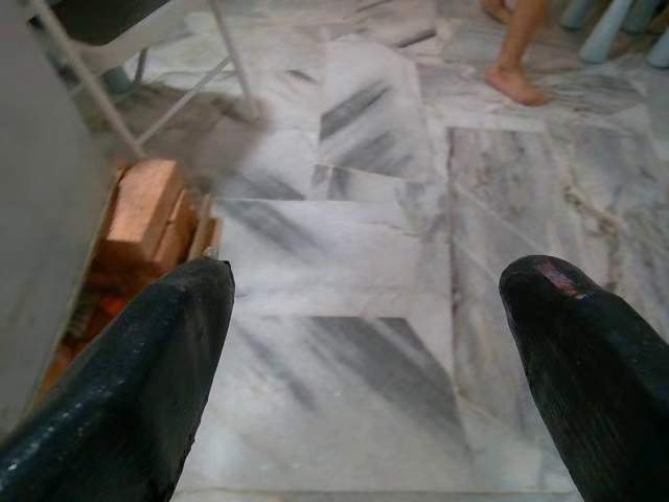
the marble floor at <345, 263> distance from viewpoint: 96.0 cm
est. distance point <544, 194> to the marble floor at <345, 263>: 58.0 cm
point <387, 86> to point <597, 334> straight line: 140.7 cm
